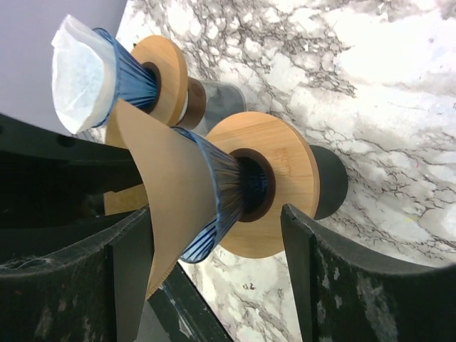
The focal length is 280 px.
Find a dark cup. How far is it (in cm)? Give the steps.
Pixel: (329, 182)
Edges: (328, 149), (331, 213)
Apparent span = sqrt((331 - 328)^2 + (213 - 149)^2) = 64 px
True span ≈ 7.3 cm
Distance = focal length * true span / apparent span = 280 * 7.3 / 64 = 31.9 cm
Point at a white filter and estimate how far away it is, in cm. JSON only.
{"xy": [82, 71], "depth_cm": 26.9}
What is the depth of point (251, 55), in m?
0.40
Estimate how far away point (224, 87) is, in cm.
42.7
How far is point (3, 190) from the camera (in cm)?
12.9
